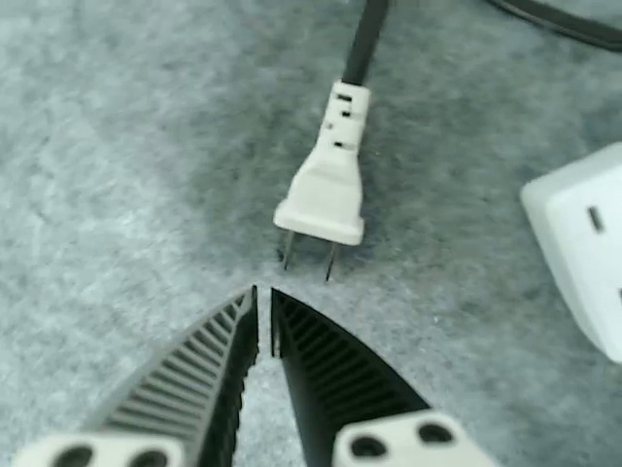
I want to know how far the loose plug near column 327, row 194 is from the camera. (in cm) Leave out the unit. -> 11.0
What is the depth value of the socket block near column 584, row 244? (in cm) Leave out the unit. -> 11.1
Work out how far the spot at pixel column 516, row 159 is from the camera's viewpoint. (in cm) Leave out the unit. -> 11.1
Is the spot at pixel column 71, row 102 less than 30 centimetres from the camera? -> Yep
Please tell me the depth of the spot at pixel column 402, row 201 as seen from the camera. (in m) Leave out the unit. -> 0.118
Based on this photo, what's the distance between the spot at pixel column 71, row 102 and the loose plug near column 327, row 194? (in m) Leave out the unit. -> 0.073
